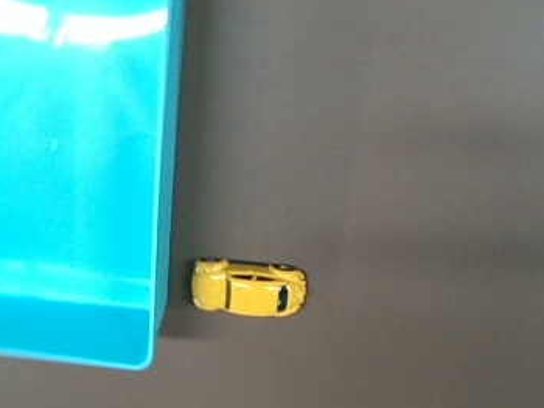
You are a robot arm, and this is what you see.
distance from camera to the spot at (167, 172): 516 mm.
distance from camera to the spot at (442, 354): 584 mm.
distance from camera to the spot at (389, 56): 525 mm.
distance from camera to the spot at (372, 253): 564 mm.
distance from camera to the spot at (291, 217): 560 mm.
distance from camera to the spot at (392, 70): 528 mm.
